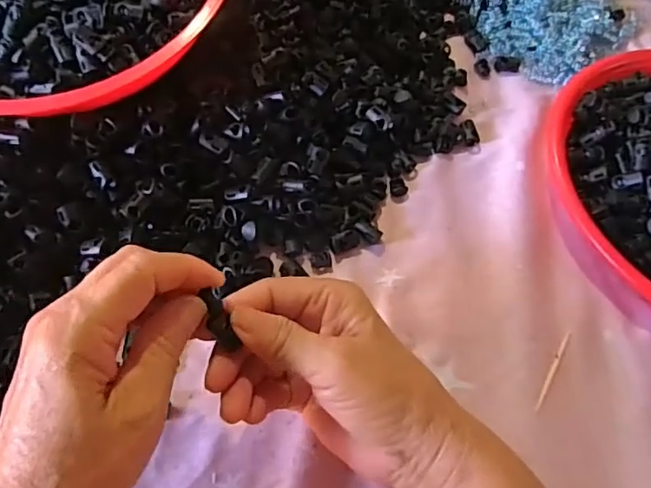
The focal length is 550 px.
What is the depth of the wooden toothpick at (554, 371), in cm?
34.0
